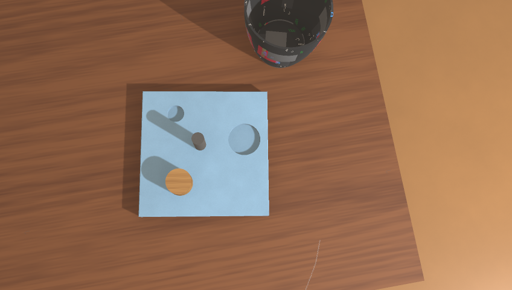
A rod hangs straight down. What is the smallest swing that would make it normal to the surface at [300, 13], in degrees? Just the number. 77
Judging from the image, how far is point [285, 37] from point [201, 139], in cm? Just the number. 16
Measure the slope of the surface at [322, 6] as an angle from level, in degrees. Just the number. 85
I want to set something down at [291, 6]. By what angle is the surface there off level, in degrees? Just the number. 78
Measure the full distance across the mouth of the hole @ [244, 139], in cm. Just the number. 3
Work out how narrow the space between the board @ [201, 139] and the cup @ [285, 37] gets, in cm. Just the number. 3
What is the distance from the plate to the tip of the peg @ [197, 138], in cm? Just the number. 3
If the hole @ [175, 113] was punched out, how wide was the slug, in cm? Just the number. 2
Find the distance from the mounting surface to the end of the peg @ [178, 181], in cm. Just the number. 2
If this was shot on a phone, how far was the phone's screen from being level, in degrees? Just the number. 11
